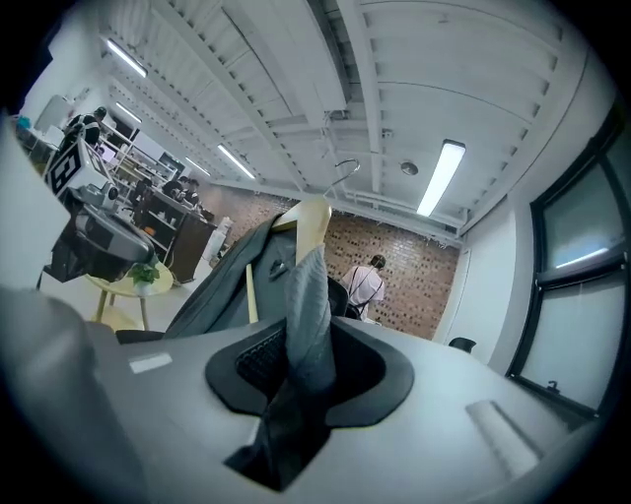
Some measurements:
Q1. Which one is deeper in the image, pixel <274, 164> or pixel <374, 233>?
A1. pixel <274, 164>

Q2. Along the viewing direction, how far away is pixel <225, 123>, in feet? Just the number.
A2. 7.7

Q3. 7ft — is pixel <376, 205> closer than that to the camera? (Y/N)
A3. N

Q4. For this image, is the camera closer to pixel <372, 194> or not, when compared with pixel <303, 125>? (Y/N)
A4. N

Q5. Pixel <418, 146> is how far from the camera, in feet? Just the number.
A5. 4.3

